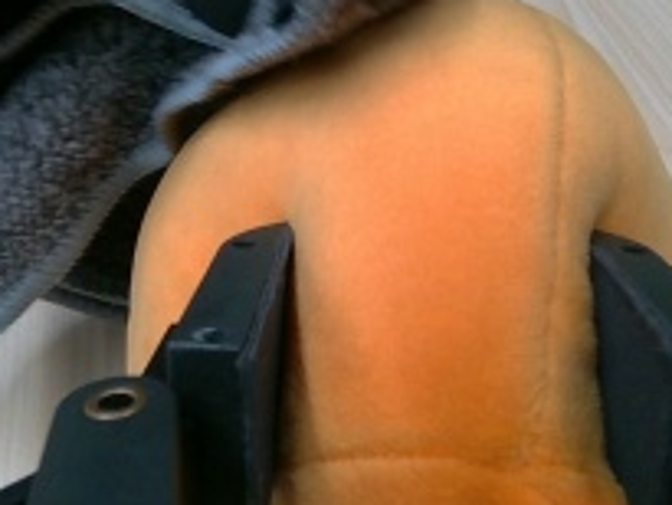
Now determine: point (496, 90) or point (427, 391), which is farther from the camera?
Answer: point (496, 90)
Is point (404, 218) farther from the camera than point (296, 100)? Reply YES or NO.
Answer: NO
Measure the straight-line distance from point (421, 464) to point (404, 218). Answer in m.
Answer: 0.029
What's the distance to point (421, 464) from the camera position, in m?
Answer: 0.079
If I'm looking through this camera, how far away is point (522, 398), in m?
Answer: 0.080
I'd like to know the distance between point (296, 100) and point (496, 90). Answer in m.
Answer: 0.032
